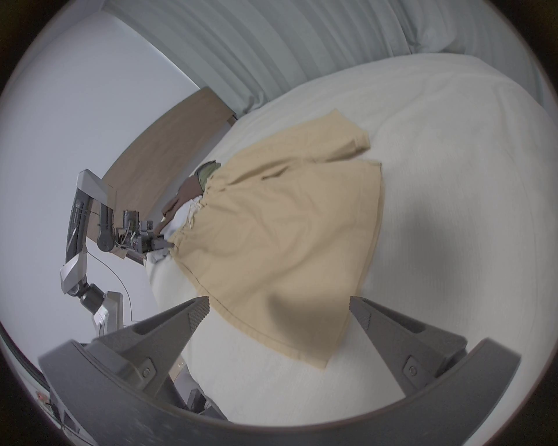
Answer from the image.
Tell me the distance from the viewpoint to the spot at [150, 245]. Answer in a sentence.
The camera sees the spot at [150, 245] at a depth of 0.358 m.
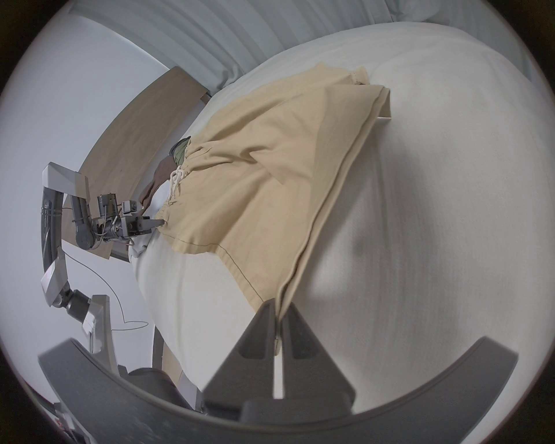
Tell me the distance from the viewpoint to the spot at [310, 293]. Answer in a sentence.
The camera sees the spot at [310, 293] at a depth of 0.097 m.
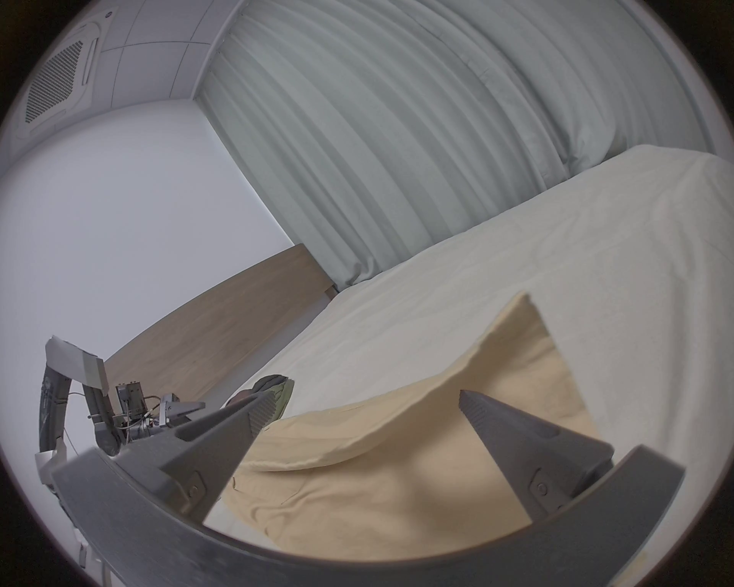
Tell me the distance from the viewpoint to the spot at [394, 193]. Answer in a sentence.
The camera sees the spot at [394, 193] at a depth of 0.951 m.
